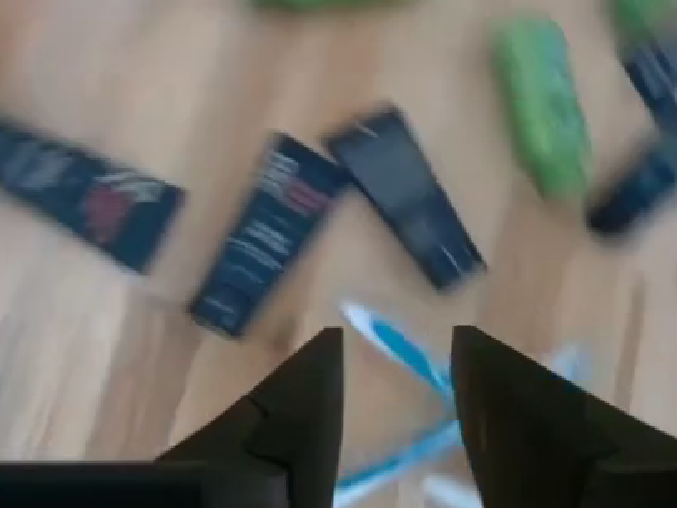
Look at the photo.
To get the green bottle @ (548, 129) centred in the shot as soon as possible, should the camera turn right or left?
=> Right.
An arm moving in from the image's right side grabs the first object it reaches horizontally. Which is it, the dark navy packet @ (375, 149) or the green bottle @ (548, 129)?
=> The green bottle.
